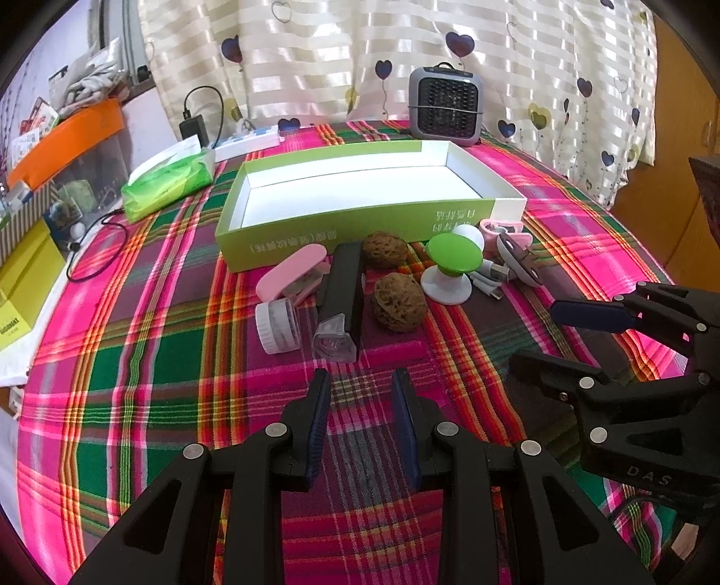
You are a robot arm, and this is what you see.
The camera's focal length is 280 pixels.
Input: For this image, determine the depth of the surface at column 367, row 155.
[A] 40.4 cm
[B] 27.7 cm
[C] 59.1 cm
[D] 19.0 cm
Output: B
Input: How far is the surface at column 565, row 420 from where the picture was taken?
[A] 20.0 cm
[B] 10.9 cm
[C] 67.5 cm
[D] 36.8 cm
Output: B
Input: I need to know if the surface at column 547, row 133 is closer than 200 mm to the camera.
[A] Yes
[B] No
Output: B
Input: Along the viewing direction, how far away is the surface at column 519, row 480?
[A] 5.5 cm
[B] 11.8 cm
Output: A
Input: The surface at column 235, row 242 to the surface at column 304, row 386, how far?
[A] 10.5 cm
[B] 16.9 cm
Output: A
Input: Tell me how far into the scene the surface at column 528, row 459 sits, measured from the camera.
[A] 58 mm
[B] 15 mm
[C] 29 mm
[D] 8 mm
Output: A
